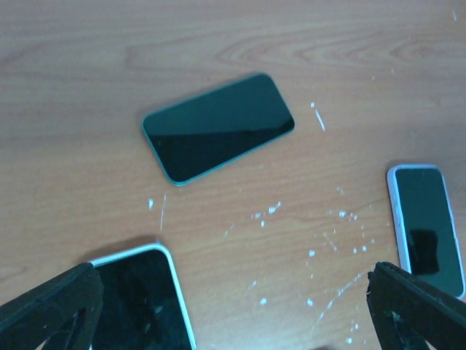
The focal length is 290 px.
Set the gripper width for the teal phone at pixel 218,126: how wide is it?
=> 7.0 centimetres
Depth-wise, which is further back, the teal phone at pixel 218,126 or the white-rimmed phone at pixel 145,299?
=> the teal phone
